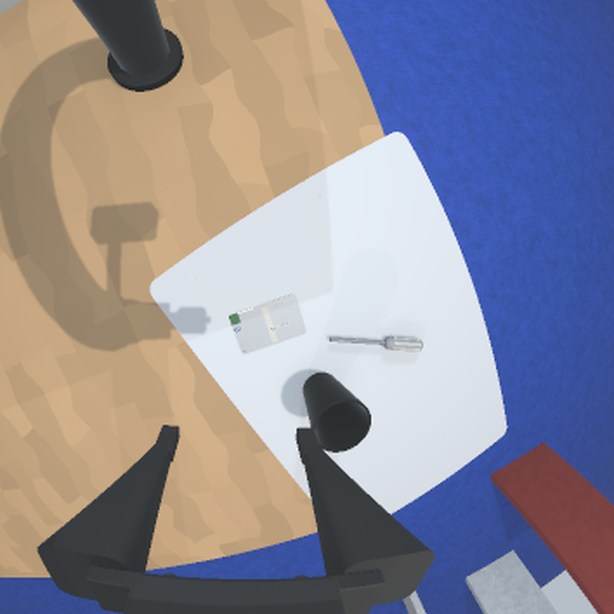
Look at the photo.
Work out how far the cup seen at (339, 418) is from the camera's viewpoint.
0.427 m
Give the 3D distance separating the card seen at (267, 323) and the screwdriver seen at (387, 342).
0.161 m
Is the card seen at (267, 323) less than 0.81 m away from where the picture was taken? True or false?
true
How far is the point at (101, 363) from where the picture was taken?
0.385 m
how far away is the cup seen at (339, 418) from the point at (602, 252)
2.042 m
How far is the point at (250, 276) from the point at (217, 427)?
0.211 m
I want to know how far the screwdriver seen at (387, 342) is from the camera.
0.455 m
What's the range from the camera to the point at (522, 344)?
1.441 m
